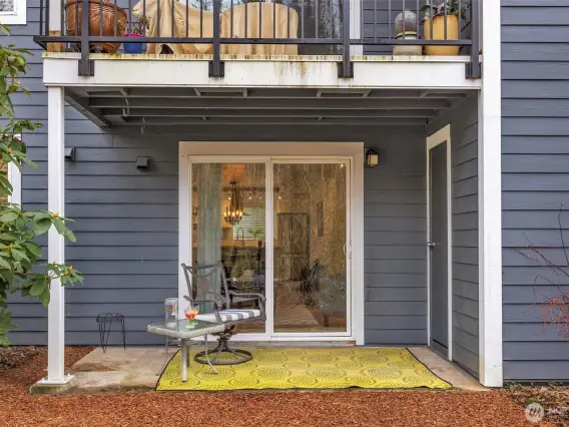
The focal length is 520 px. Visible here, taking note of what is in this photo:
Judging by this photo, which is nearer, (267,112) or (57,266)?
(57,266)

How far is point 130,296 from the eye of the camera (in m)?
4.98

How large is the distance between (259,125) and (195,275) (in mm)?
1562

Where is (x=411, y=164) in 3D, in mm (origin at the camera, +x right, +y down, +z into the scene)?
(1232, -472, 5055)

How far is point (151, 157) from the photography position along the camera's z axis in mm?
5050

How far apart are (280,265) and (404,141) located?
66.8 inches

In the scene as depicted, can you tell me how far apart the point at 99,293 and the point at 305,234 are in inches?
79.6

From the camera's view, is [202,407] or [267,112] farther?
[267,112]

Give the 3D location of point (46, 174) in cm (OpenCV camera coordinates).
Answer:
(-224, -36, 497)

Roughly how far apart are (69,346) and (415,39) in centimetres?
407

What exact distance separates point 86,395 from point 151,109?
232 centimetres

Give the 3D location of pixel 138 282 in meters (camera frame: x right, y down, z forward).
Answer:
(-1.38, 0.65, 5.00)

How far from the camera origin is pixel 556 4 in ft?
12.5

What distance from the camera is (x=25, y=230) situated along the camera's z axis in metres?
3.77

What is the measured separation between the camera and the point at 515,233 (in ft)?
12.3

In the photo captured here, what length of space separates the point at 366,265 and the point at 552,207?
1811 millimetres

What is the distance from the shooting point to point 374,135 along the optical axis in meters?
5.07

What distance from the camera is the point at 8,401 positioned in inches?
139

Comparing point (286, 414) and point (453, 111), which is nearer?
point (286, 414)

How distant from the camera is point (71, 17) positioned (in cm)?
393

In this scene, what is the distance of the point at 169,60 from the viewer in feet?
12.1
